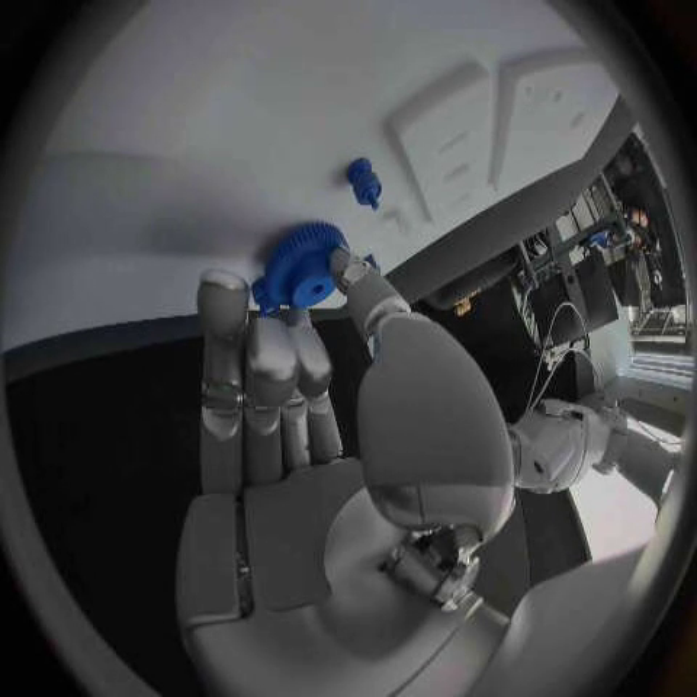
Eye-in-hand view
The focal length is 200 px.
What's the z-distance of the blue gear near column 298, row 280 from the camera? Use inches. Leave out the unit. 4.4
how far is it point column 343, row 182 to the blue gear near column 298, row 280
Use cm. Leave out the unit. 5.2
